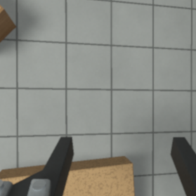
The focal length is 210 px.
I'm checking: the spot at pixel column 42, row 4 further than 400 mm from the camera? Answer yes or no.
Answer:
no
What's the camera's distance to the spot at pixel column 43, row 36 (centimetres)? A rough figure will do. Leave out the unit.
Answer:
19
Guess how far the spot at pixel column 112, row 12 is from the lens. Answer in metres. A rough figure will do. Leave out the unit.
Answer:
0.20
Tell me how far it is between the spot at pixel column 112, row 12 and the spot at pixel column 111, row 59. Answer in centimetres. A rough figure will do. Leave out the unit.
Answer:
4
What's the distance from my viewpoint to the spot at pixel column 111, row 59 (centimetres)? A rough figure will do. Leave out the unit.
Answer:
20
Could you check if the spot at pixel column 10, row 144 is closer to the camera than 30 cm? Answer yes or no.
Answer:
yes
